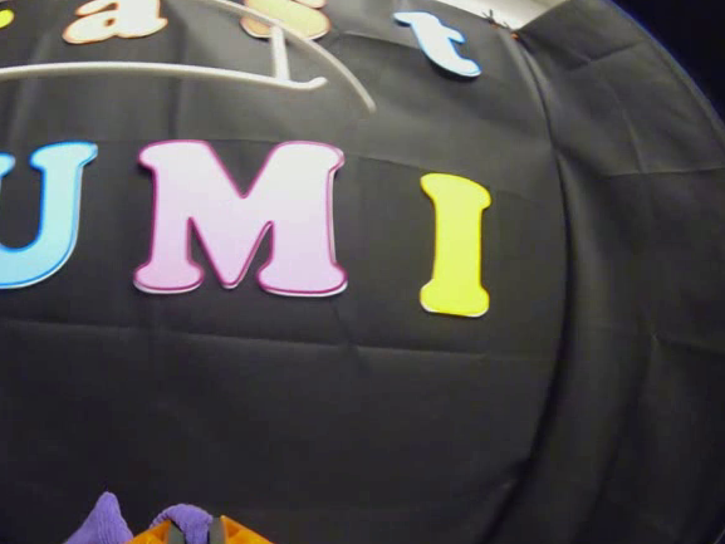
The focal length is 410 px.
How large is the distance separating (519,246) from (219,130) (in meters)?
0.68

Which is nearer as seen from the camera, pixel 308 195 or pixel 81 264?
pixel 81 264

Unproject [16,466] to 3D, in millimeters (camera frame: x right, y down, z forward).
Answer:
(-607, 406, 447)

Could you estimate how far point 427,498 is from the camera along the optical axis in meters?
0.74

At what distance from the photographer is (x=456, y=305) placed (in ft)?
2.58

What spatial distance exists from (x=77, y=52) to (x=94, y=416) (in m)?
0.86

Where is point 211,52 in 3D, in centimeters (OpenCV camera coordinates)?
(-24.2, -53.5, 69.0)

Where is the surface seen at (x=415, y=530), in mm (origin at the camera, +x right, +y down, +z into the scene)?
(185, 619, 735)

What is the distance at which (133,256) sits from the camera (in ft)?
1.92

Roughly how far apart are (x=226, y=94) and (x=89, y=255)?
1.433 feet

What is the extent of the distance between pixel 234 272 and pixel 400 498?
60.9cm

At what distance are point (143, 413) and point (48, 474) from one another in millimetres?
254

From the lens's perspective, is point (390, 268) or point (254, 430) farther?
point (390, 268)

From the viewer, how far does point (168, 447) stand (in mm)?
563

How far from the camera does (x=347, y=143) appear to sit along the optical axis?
748 millimetres

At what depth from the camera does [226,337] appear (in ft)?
2.03

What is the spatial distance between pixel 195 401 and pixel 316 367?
21.7 cm

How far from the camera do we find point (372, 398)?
2.302 feet

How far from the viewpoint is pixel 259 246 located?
660 mm

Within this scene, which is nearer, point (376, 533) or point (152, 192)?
point (152, 192)

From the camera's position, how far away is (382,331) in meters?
0.72
